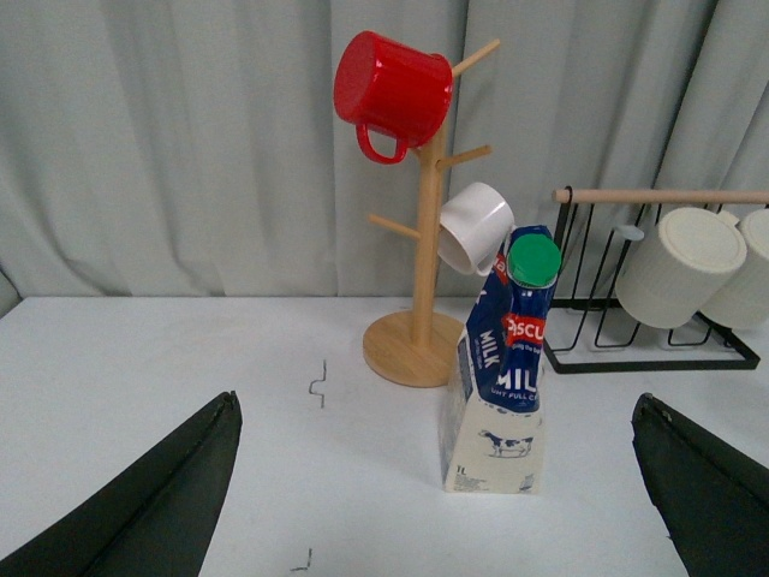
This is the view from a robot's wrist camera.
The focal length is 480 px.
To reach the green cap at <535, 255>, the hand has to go right.
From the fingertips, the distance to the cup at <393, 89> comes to 29.1 centimeters.
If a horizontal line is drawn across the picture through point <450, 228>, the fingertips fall below it.
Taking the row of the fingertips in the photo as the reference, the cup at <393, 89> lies above it.
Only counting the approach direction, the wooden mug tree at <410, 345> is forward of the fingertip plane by 34.4 centimeters.
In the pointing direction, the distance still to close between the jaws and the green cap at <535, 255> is 17.4 centimeters.
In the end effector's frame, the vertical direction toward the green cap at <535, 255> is down.
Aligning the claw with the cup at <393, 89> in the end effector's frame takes 0.2 centimeters left and 2.7 centimeters up.
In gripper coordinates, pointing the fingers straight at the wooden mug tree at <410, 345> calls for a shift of 2.0 centimeters right and 23.5 centimeters down.
